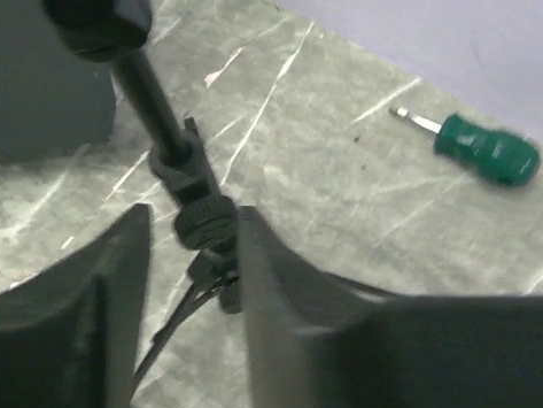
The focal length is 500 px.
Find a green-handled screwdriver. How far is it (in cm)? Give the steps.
Pixel: (495, 151)
Endpoints: (391, 108), (534, 172)
Apparent span = √((534 - 391)² + (172 - 108)²) = 157 px
Actual span ≈ 9.6 cm
Distance from the camera = focal length · actual span / apparent span = 500 · 9.6 / 157 = 30.6 cm
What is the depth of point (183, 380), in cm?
28.0
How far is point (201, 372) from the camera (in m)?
0.282
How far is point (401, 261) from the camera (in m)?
0.306
